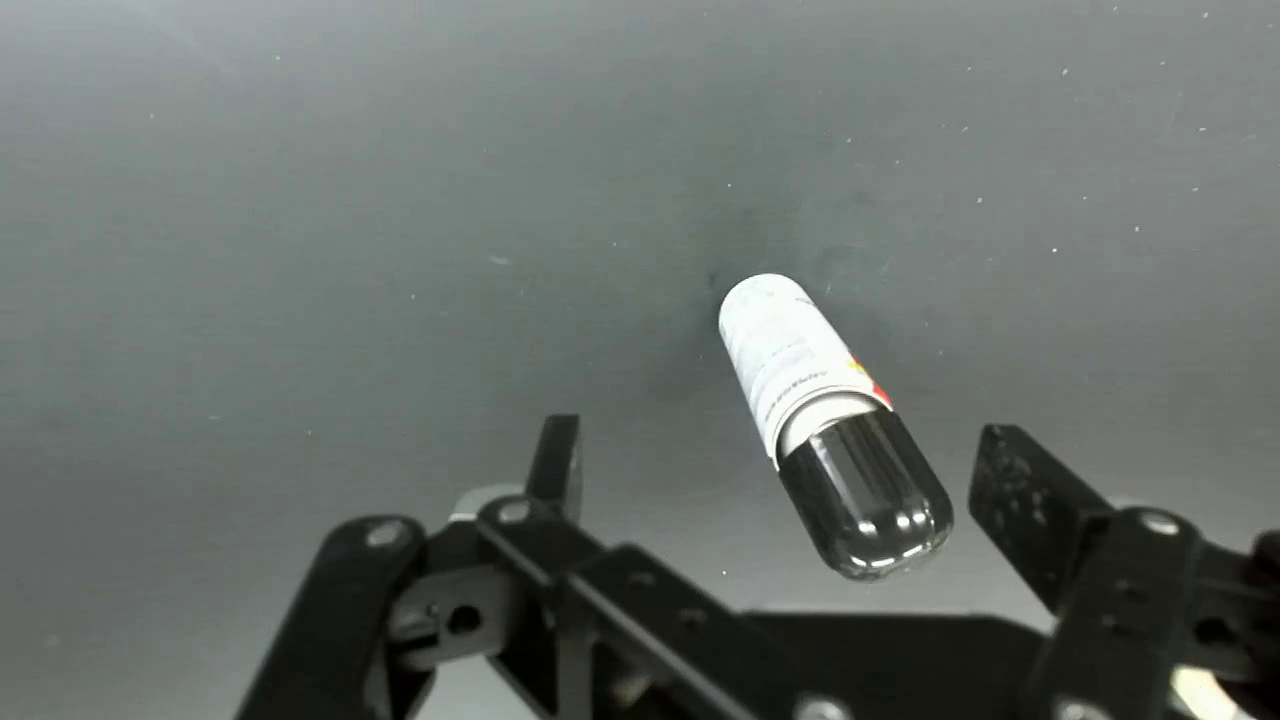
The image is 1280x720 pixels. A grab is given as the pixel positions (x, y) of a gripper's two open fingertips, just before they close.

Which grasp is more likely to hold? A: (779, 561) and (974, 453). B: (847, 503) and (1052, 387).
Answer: A

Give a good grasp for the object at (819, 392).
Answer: [[768, 517], [943, 432]]

